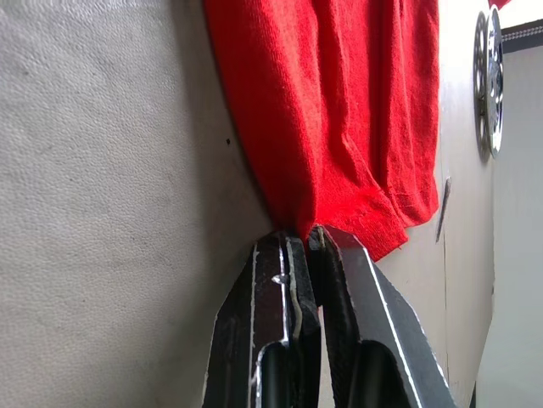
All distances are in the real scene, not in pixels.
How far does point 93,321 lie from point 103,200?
2.4 centimetres

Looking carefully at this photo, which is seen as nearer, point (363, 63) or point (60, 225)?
point (60, 225)

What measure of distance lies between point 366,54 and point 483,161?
39.3 cm

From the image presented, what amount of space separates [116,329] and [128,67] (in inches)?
2.16

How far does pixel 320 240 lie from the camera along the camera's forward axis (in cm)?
9.0

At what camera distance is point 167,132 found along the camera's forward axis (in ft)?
0.253

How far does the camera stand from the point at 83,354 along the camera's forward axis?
6.4 centimetres

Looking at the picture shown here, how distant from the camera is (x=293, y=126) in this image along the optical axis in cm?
8.7

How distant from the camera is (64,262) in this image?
0.201 feet

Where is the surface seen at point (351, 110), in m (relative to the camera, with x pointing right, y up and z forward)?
(0.033, 0.037, 0.136)

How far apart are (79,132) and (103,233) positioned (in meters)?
0.020

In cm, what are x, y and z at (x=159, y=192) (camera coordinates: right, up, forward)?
(-2.6, 0.2, 7.6)

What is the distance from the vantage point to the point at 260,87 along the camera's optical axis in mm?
84

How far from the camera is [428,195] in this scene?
19.5 cm

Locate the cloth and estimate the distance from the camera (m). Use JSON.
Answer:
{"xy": [339, 102], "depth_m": 0.120}

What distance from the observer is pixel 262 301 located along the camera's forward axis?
0.217 ft
